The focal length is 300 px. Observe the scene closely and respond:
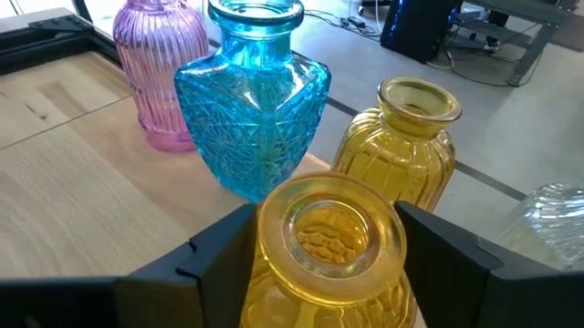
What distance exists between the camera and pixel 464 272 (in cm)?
6.6

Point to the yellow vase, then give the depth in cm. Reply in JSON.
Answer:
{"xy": [329, 246], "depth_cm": 9.2}

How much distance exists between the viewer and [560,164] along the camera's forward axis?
169.4cm

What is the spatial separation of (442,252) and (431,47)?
104.66 inches

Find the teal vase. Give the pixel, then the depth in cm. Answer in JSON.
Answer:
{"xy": [253, 108], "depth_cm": 14.5}

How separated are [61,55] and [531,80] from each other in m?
3.071

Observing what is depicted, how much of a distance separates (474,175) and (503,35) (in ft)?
5.428

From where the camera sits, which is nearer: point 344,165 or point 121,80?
point 344,165

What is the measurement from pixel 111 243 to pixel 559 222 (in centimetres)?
23.0

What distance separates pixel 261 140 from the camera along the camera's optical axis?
0.158 m

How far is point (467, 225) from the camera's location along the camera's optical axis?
133.4cm

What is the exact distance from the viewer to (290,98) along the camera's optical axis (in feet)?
0.505

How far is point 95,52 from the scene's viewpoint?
1.405 feet

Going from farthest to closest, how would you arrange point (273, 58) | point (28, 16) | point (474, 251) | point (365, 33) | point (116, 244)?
1. point (365, 33)
2. point (28, 16)
3. point (116, 244)
4. point (273, 58)
5. point (474, 251)

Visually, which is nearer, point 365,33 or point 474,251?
point 474,251

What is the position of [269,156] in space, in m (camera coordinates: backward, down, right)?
(-0.170, -0.005, -0.016)

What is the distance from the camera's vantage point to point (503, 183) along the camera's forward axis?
1537 millimetres

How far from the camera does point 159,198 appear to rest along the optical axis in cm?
21.1

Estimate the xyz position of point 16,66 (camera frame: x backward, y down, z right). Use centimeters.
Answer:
(-37.4, -12.5, -35.8)
